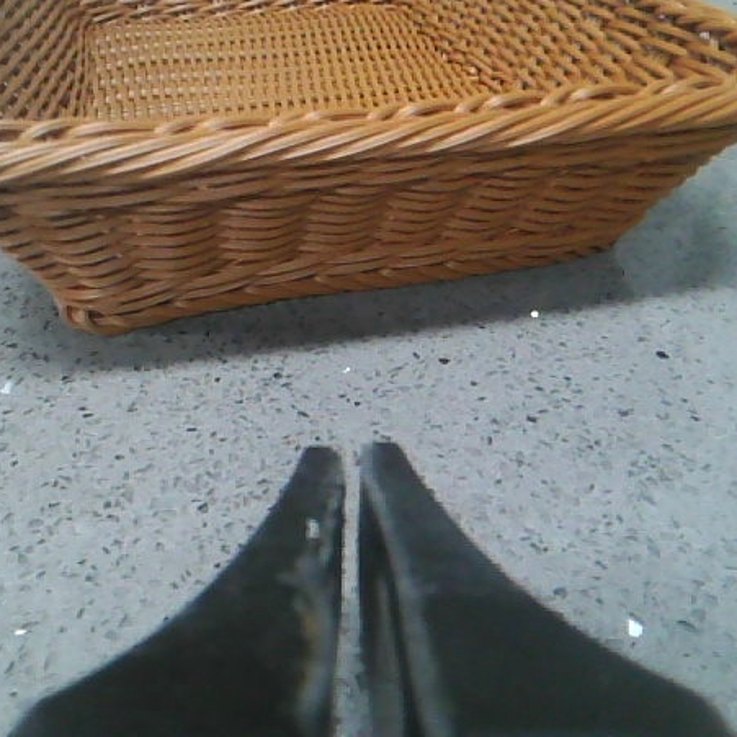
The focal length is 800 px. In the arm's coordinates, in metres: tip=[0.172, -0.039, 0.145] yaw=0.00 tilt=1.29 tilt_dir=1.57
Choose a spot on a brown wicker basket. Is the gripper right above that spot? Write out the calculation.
Brown wicker basket: at (316, 133)
Where the gripper would land: (334, 687)
Error right in the picture ≈ -0.008 m
Error up in the picture ≈ 0.090 m
Picture right, in the arm's axes = (cos(yaw), sin(yaw)) = (cos(0.00), sin(0.00)) = (1.000, 0.000)
Picture up, in the arm's axes = (-sin(yaw), cos(yaw)) = (0.000, 1.000)
Move = error right * picture right + error up * picture up = -0.008 * (1.000, 0.000) + 0.090 * (0.000, 1.000) = (-0.008, 0.090) m
Goal = tip + move = (0.172, -0.039) + (-0.008, 0.090) = (0.164, 0.051) m
Length of the move = sqrt((-0.008)^2 + 0.090^2) = 0.090 m
Lined up (within 0.02 m)? 0.090 >= 0.02, so no
